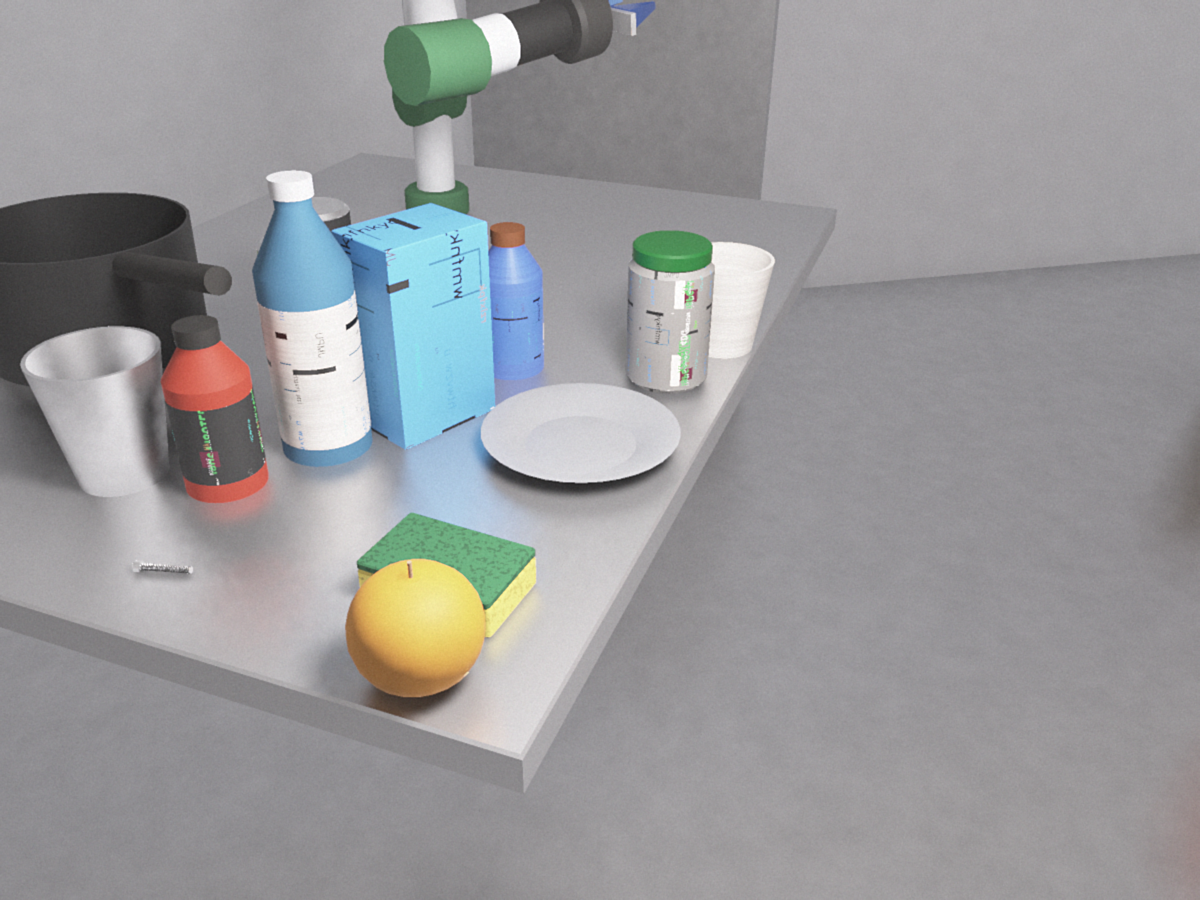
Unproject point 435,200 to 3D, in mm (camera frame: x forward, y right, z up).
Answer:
(1267, -206, 313)

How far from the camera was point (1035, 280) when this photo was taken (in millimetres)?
3630

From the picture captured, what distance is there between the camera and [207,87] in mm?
2761

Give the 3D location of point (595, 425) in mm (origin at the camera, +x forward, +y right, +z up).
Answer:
(831, -4, 20)

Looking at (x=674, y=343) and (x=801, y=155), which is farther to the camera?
(x=801, y=155)

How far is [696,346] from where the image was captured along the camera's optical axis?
868mm

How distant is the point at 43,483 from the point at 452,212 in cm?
36.9

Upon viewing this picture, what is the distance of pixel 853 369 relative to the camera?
299.1 centimetres

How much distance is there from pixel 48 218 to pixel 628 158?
6.025ft

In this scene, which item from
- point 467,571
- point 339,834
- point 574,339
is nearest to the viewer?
point 467,571

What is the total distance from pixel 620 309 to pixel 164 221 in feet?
1.51

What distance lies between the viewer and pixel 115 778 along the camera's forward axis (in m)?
1.66

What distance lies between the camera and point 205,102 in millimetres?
2778

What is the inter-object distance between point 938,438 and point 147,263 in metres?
2.23

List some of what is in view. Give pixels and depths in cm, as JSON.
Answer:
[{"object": "bottle", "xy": [515, 304], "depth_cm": 87.2}, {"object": "bolt", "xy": [160, 567], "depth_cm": 66.0}]

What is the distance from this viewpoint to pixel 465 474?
2.531ft

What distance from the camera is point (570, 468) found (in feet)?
2.54

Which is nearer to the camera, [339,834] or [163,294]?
[163,294]
